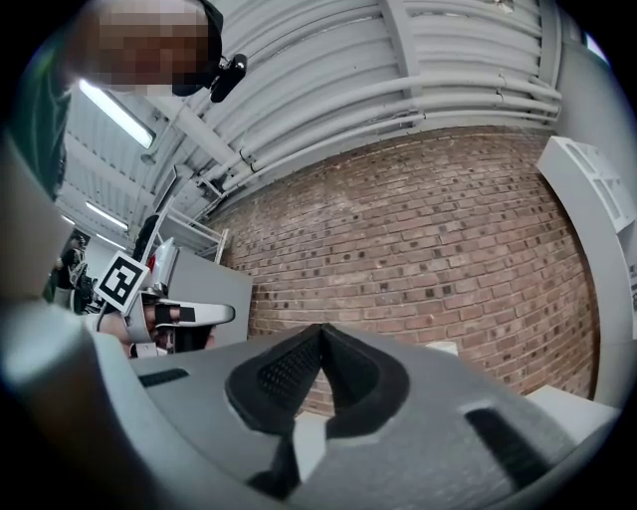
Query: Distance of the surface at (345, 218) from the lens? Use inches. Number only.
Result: 35.2
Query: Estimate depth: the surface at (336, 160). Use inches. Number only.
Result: 46.1
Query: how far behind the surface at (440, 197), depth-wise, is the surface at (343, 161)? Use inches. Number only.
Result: 17.6
